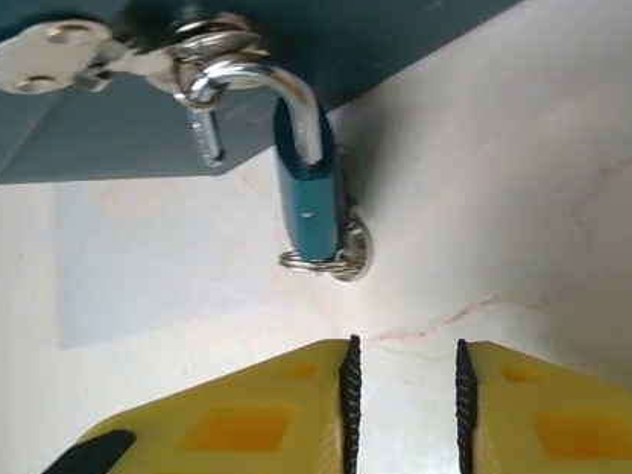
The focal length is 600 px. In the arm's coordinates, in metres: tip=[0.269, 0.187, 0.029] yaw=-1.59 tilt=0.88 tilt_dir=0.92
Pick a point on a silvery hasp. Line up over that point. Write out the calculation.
Silvery hasp: pixel (101, 60)
Spot straight below the gripper: (480, 344)
Gap right in the picture ≈ -0.017 m
Gap up in the picture ≈ 0.046 m
Picture right, in the arm's axes = (cos(yaw), sin(yaw)) = (cos(-1.59), sin(-1.59)) = (-0.019, -1.000)
Picture up, in the arm's axes = (-sin(yaw), cos(yaw)) = (1.000, -0.019)
Move = gap right × picture right + gap up × picture up = -0.017 × (-0.019, -1.000) + 0.046 × (1.000, -0.019) = (0.046, 0.016) m
Goal = tip + move = (0.269, 0.187) + (0.046, 0.016) = (0.315, 0.203) m
Length of the move = √(0.046² + 0.016²) = 0.049 m
Lined up already (within 0.02 m)? 0.049 ≥ 0.02, so no
